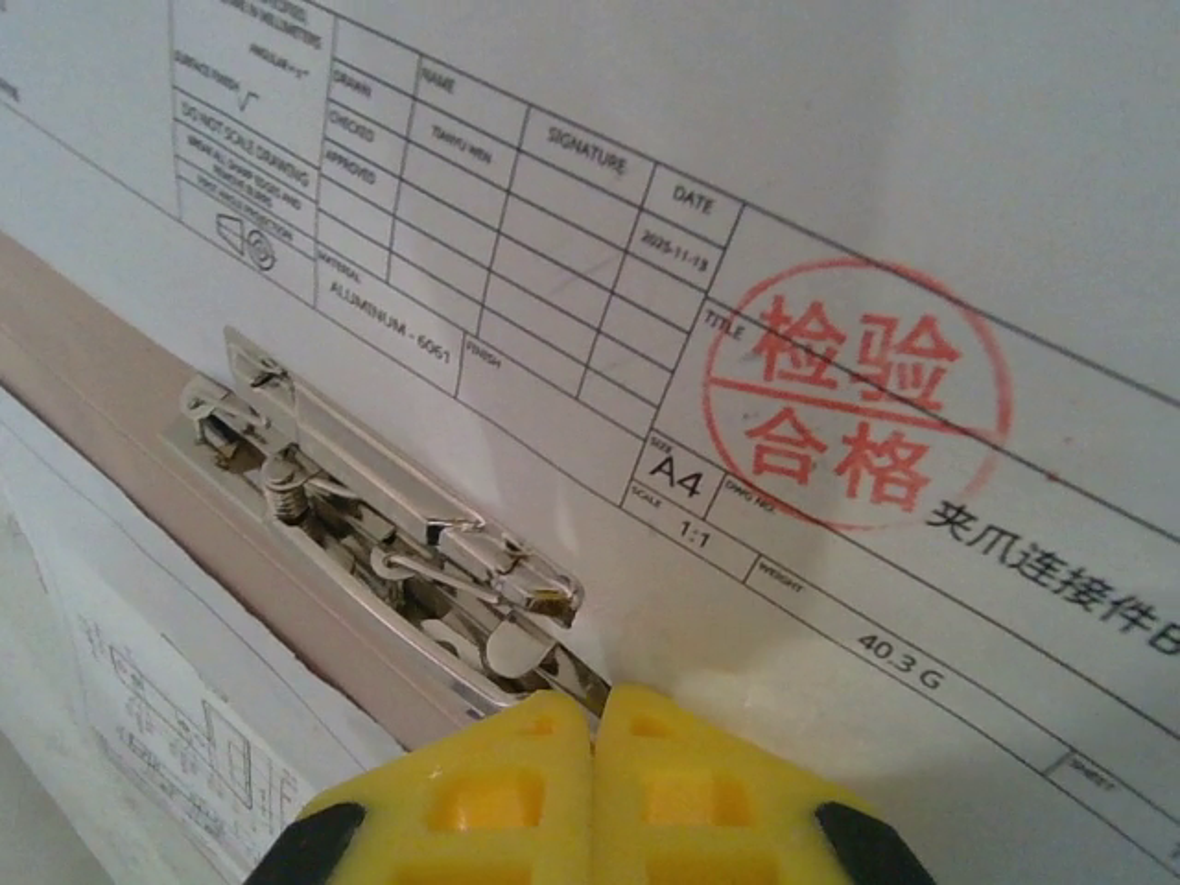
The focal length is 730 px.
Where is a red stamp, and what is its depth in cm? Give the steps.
Location: (841, 397)
Endpoints: (703, 393), (1011, 393)
Size in pixels = 1011 - 703 = 308 px
Actual size: about 2.5 cm
Depth = focal length * actual size / size in pixels = 730 * 2.5 / 308 = 5.9 cm
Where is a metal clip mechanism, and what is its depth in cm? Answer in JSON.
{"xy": [469, 600], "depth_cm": 10.1}
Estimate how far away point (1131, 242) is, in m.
0.047
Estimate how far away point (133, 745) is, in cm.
29.2
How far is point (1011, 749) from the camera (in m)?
0.067
